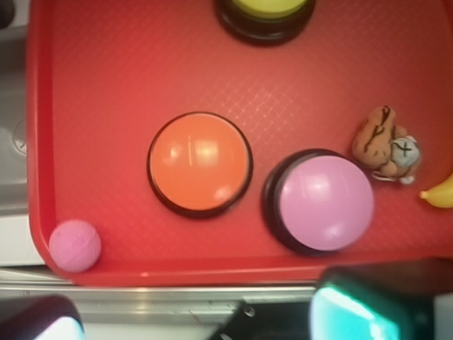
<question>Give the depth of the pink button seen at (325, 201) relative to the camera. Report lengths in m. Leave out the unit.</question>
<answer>0.224</answer>
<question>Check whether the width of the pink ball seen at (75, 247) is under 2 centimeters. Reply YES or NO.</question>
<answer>NO</answer>
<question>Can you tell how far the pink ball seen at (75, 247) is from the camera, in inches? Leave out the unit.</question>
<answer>9.3</answer>
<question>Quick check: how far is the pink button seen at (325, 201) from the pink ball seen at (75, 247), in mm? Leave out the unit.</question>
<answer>198</answer>
